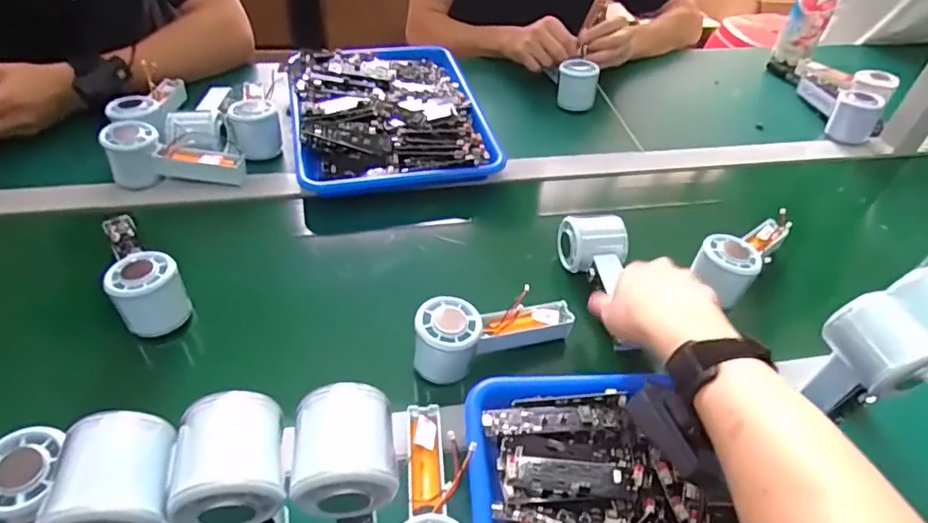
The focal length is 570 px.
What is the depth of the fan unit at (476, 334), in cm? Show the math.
Opposite edges: (413, 321), (575, 321)
Real size: about 15.0 cm
Size in the image = 575 - 413 = 162 px
Distance = focal length * real size / size in the image = 570 * 15.0 / 162 = 52.8 cm
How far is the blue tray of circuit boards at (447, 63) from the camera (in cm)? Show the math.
Opposite edges: (292, 148), (502, 148)
Real size: about 28.6 cm
Size in the image = 502 - 292 = 210 px
Distance = focal length * real size / size in the image = 570 * 28.6 / 210 = 77.6 cm
